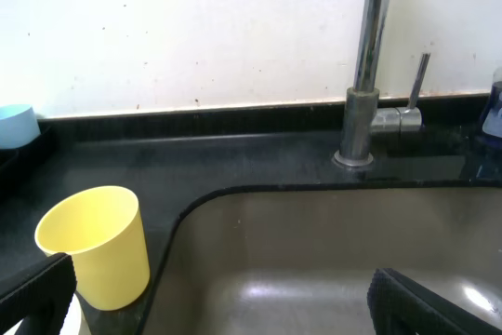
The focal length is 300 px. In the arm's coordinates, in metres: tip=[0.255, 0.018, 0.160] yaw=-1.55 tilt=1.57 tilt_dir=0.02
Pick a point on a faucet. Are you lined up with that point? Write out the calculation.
Faucet: pixel (363, 93)
Spot straight below the gripper: below the image
Error right in the image ≈ 0.136 m
Error up in the image ≈ 0.284 m
Image right, in the arm's axes = (cos(yaw), sin(yaw)) = (cos(-1.55), sin(-1.55)) = (0.021, -1.000)
Image up, in the arm's axes = (-sin(yaw), cos(yaw)) = (1.000, 0.021)
Move = error right · image right + error up · image up = 0.136 · (0.021, -1.000) + 0.284 · (1.000, 0.021) = (0.287, -0.130) m
Goal = tip + move = (0.255, 0.018) + (0.287, -0.130) = (0.542, -0.112) m
Length of the move = √(0.287² + (-0.130)²) = 0.315 m
Lined up (within 0.02 m)? 0.315 ≥ 0.02, so no
